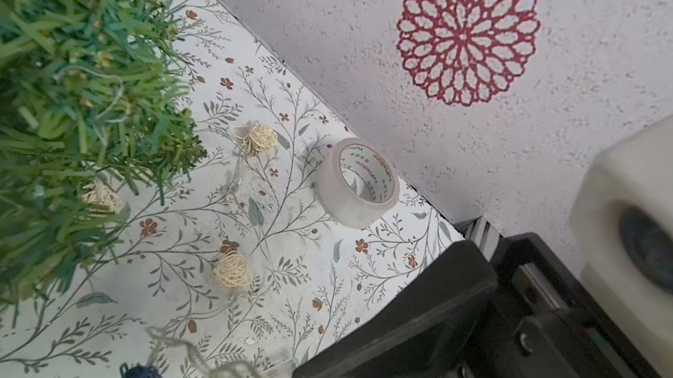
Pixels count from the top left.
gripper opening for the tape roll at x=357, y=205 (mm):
90
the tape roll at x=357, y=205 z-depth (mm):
449
